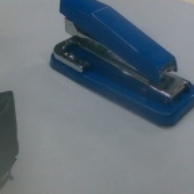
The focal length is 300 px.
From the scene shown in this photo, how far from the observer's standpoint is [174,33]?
31.9cm

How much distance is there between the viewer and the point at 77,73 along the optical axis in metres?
0.247

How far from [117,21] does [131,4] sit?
0.171 metres

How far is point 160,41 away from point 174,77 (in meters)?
0.097

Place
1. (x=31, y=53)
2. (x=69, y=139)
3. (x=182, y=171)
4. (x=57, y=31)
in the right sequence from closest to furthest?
(x=182, y=171) < (x=69, y=139) < (x=31, y=53) < (x=57, y=31)

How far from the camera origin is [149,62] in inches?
8.20

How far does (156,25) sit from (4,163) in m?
0.288

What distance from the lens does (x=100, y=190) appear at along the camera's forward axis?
0.560ft

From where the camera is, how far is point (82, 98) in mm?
236

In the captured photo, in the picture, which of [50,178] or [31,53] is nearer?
[50,178]

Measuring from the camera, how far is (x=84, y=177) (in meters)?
0.178

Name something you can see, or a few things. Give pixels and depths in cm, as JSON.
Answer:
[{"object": "stapler", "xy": [122, 62], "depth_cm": 23.2}]

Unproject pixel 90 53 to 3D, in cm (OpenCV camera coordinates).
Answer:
(-0.5, -3.7, 24.8)

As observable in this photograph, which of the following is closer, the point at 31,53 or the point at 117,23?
the point at 117,23

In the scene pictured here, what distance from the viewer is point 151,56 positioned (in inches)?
8.28

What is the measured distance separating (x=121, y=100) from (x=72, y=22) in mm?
81

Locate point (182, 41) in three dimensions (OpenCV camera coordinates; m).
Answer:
(0.090, -0.059, 0.305)

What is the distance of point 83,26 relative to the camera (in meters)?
0.240
